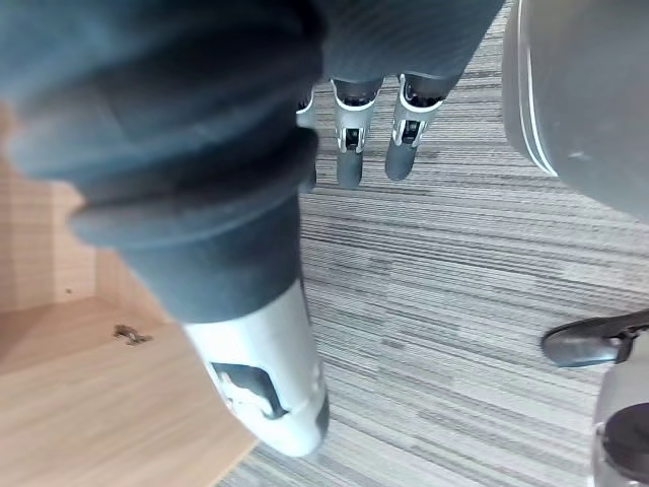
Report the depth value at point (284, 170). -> 4.7 centimeters
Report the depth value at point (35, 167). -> 4.0 centimeters
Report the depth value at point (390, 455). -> 66.1 centimeters
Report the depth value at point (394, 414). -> 64.8 centimeters
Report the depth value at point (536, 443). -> 52.8 centimeters
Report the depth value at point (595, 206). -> 46.6 centimeters
